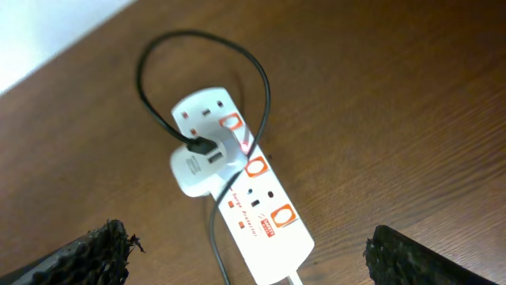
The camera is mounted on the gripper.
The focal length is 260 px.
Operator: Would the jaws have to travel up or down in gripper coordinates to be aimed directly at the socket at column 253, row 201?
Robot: down
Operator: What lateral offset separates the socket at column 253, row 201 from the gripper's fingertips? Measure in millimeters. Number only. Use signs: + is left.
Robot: -2
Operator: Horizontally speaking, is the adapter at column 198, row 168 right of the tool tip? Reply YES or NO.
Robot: NO
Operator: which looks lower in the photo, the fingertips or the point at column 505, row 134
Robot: the fingertips
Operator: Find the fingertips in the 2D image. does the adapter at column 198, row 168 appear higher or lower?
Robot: higher
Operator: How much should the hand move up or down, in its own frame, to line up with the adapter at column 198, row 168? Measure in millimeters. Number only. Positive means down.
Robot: 47
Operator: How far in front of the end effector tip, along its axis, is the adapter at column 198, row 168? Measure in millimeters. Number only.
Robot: 130
